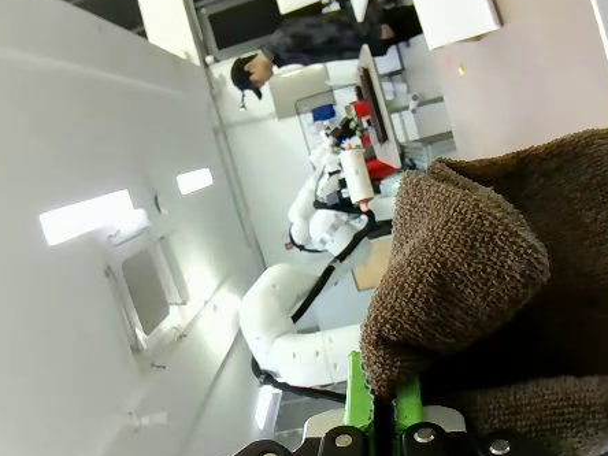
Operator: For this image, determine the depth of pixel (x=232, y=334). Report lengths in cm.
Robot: 464.3 cm.
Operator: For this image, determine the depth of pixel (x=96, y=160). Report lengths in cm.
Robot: 306.0 cm.
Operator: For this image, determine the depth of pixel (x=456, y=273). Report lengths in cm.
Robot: 11.5 cm.
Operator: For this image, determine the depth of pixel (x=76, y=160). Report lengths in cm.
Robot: 281.4 cm.
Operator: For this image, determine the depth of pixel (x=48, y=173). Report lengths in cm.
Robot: 248.7 cm.
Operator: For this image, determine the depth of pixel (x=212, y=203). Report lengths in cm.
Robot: 524.8 cm.
